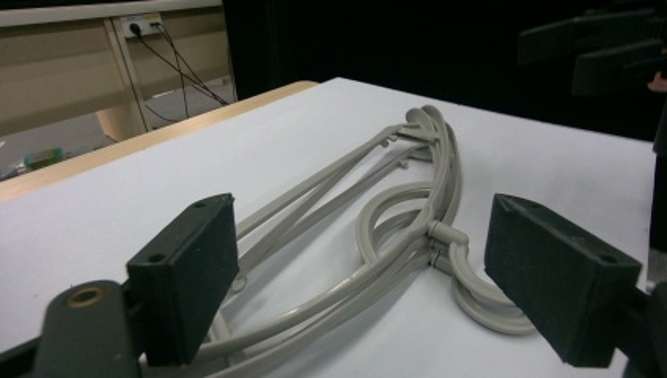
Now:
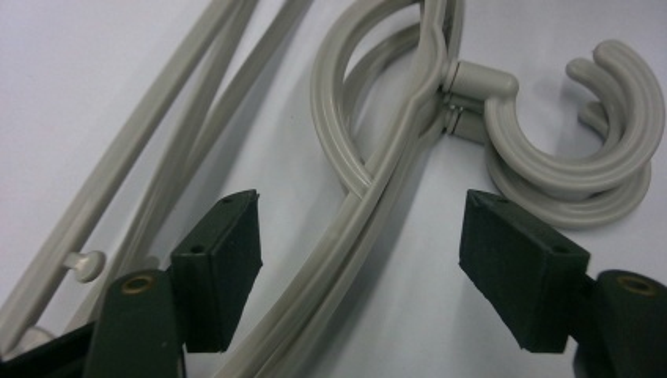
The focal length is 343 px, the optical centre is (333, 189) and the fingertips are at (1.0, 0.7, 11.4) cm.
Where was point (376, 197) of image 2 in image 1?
[379, 271]
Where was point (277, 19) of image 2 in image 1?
[348, 190]
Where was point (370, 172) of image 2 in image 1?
[378, 256]
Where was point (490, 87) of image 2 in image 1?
[452, 237]
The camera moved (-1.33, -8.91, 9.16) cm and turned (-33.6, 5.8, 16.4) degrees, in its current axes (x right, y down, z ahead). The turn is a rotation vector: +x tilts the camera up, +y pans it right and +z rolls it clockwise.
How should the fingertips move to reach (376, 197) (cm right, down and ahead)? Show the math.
Same point in image 1: (379, 271)
Lens distortion: small
Without the rotation = (379, 271) rotated by (33.6, -5.8, -16.4) degrees = (337, 54)
Shift in y = 54 − 197 = -143 px
Pixels from centre = 54 − 189 = -135 px
Depth = (focal length × move down − pixels from centre × move ahead) / shift = (343 × (-8.91) − (-135) × 9.16) / (-143) = (-3056.13 − (-1236.6)) / (-143) = -1819.53 / (-143) = 12.7 cm
Right of the camera = (x − centre x) × depth / focal length = (376 − 333) × 12.7 / 343 = 1.6 cm
Down from the camera = (y − centre y) × depth / focal length = (197 − 189) × 12.7 / 343 = 0.3 cm
From the fingertips = (right, down, depth) − fingertips = (1.6, 0.3, 12.7) − (1.0, 0.7, 11.4) = (0.6, -0.4, 1.3) cm
Between the fingers? maybe
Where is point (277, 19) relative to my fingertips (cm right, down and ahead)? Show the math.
Same point in image 1: (348, 190)
Lens distortion: small
Without the rotation = (348, 190) rotated by (33.6, -5.8, -16.4) degrees = (278, -34)
Shift in y = -34 − 19 = -53 px
Pixels from centre = -34 − 189 = -223 px
Depth = (focal length × move down − pixels from centre × move ahead) / shift = (343 × (-8.91) − (-223) × 9.16) / (-53) = (-3056.13 − (-2042.68)) / (-53) = -1013.45 / (-53) = 19.1 cm
Right of the camera = (x − centre x) × depth / focal length = (277 − 333) × 19.1 / 343 = -3.1 cm
Down from the camera = (y − centre y) × depth / focal length = (19 − 189) × 19.1 / 343 = -9.5 cm
From the fingertips = (right, down, depth) − fingertips = (-3.1, -9.5, 19.1) − (1.0, 0.7, 11.4) = (-4.1, -10.2, 7.7) cm
Between the fingers? no
